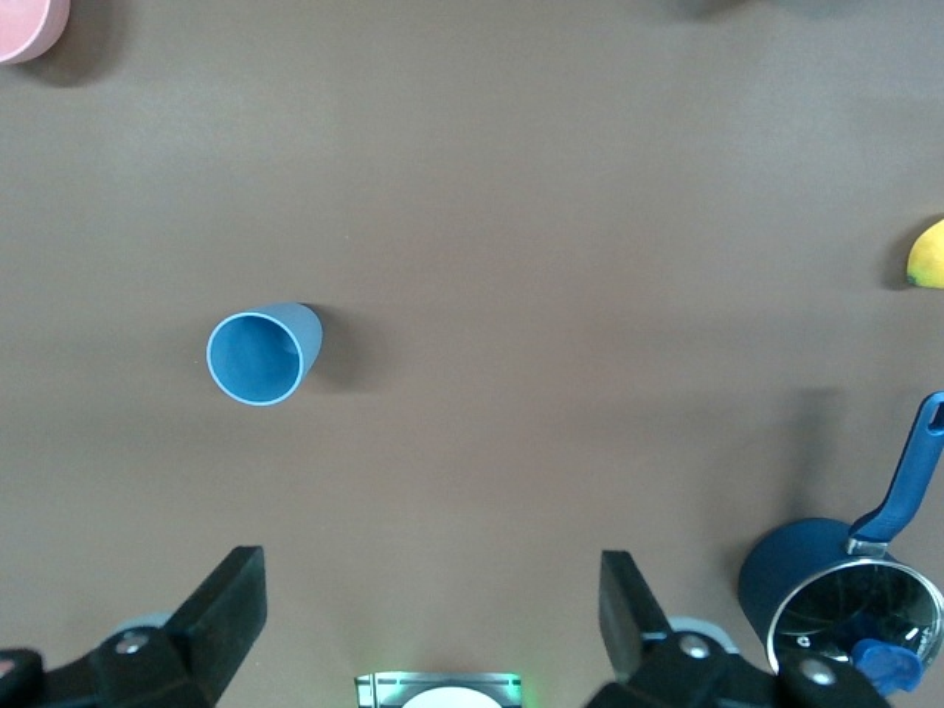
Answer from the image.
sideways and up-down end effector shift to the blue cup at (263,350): 18.5 centimetres to the left, 2.2 centimetres up
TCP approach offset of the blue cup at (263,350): 37.8 centimetres
